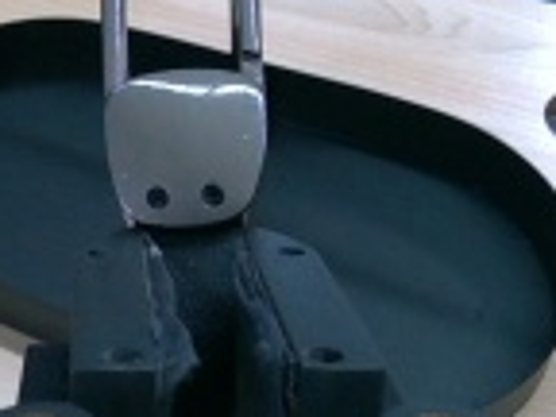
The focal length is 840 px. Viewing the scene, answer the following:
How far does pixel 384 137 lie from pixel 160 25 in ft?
0.490

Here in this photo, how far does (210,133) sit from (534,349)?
23.2 cm

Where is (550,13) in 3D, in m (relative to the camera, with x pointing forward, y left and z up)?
(0.465, -0.134, 0.098)

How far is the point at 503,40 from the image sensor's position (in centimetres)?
44.8

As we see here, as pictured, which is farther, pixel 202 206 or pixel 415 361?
pixel 415 361

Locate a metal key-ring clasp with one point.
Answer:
(183, 79)

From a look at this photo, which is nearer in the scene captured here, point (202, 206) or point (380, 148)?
point (202, 206)

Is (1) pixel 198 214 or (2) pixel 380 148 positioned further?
(2) pixel 380 148

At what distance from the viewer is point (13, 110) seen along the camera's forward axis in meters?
0.396

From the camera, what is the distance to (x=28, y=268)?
330mm

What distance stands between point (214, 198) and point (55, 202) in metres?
0.252

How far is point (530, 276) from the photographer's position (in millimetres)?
337

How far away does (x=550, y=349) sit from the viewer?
0.307m

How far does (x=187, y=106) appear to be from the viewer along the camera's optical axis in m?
0.111

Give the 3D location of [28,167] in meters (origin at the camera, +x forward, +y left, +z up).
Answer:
(0.369, 0.113, 0.019)

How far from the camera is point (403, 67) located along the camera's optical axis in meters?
0.431

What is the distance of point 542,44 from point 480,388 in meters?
0.210

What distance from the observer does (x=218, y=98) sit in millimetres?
111
